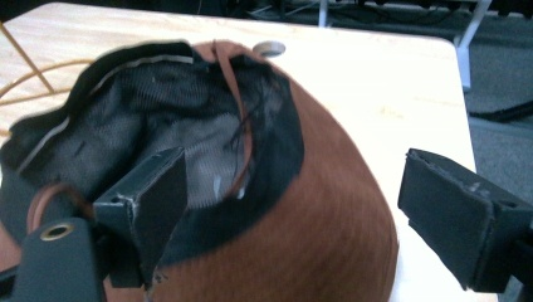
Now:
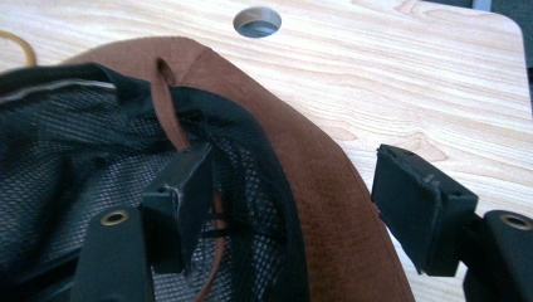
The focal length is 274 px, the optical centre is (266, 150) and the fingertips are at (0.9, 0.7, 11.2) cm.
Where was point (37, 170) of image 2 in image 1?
[127, 122]
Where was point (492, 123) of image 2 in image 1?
[434, 99]
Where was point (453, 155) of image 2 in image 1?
[407, 116]
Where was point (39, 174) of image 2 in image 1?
[128, 125]
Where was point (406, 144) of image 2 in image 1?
[376, 110]
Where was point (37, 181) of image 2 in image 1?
[125, 130]
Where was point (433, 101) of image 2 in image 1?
[395, 87]
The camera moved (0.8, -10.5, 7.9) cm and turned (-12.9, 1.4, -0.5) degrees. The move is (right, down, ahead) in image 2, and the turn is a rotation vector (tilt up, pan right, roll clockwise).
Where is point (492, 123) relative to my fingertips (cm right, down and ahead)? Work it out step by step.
In image 1: (434, 99)
Lens distortion: small
With the camera's turn undone = (434, 99) rotated by (12.9, -1.4, 0.5) degrees = (437, 34)
Shift in y = 34 - 123 = -89 px
Pixels from centre = 34 - 150 = -116 px
Depth = (focal length * move down - pixels from centre * move ahead) / shift = (274 * (-10.5) - (-116) * 7.9) / (-89) = (-2877 - (-916.4)) / (-89) = -1960.6 / (-89) = 22.0 cm
Right of the camera ~ 18.4 cm
Down from the camera ~ -2.2 cm
From the fingertips = (right, down, depth) - fingertips = (18.4, -2.2, 22.0) - (0.9, 0.7, 11.2) = (17.5, -2.9, 10.8) cm
Would the fingertips close on that exact spot? no
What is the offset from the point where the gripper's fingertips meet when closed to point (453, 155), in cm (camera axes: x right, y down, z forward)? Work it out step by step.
In image 1: (407, 116)
Lens distortion: small
With the camera's turn undone = (407, 116) rotated by (12.9, -1.4, 0.5) degrees = (407, 53)
Shift in y = 53 - 155 = -102 px
Pixels from centre = 53 - 150 = -97 px
Depth = (focal length * move down - pixels from centre * move ahead) / shift = (274 * (-10.5) - (-97) * 7.9) / (-102) = (-2877 - (-766.3)) / (-102) = -2110.7 / (-102) = 20.7 cm
Right of the camera ~ 14.3 cm
Down from the camera ~ 0.4 cm
From the fingertips = (right, down, depth) - fingertips = (14.3, 0.4, 20.7) - (0.9, 0.7, 11.2) = (13.4, -0.3, 9.5) cm
Would the fingertips close on that exact spot? no
